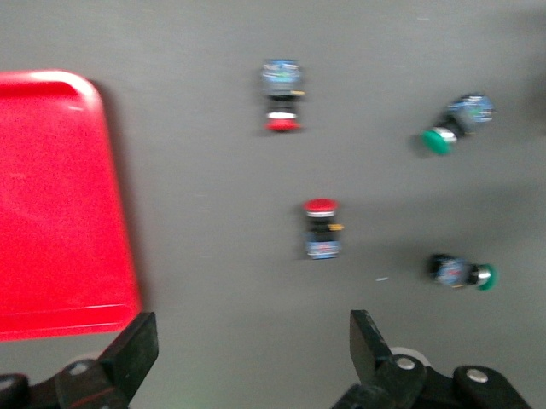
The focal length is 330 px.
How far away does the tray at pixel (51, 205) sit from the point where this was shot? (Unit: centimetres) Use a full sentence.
The tray at pixel (51, 205) is at a depth of 42.2cm.

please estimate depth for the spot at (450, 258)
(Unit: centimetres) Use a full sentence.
The z-distance from the camera to the spot at (450, 258) is 45.5cm.

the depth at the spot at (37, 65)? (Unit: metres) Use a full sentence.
The spot at (37, 65) is at a depth of 0.384m.

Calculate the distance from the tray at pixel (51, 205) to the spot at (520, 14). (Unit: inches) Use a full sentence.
As the crow flies, the tray at pixel (51, 205) to the spot at (520, 14) is 24.7in.

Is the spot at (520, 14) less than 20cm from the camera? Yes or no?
no

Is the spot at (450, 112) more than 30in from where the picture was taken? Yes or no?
no

